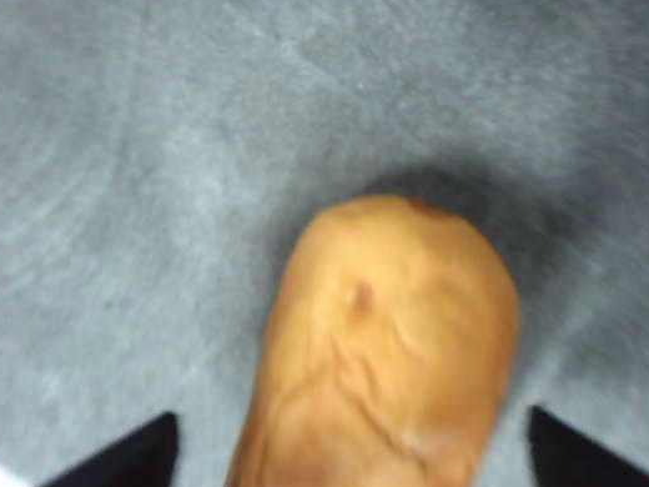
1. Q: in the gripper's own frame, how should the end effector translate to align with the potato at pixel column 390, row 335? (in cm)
right 0.5 centimeters / up 3.2 centimeters
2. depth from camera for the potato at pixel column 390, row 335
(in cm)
9.4 centimeters
